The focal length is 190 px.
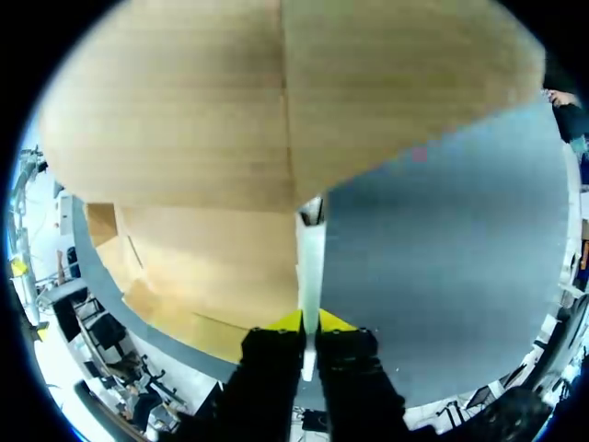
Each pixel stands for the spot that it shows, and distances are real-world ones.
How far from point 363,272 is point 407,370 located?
0.438 feet

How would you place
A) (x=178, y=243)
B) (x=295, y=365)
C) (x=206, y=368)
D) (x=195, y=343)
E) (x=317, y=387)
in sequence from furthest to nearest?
1. (x=206, y=368)
2. (x=317, y=387)
3. (x=195, y=343)
4. (x=178, y=243)
5. (x=295, y=365)

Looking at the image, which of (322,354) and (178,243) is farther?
(178,243)

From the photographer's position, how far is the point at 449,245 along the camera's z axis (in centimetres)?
12.8

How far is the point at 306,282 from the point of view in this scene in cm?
7.2

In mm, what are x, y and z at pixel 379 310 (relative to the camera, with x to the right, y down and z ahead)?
(60, 62, 144)

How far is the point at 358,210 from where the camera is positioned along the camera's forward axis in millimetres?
135

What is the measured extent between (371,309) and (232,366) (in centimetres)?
17.5

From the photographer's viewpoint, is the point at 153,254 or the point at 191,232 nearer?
the point at 191,232

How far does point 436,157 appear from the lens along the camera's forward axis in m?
0.119

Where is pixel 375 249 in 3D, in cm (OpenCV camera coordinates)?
(5.1, 1.0, 13.7)

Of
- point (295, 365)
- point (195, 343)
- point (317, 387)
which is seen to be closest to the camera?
point (295, 365)

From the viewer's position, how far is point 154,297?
17.0 cm

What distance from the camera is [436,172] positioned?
12.1 cm

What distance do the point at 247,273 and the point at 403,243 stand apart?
0.115m

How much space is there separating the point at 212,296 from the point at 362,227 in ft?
0.442

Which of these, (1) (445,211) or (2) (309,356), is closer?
(2) (309,356)

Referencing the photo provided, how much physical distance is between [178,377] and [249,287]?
7.981ft

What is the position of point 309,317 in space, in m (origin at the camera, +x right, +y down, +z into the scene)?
(0.001, 0.036, 0.081)

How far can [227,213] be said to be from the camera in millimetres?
101

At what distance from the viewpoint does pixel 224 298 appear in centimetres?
14.4

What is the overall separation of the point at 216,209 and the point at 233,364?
18.7 centimetres

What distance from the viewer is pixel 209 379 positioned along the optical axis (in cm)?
122.8
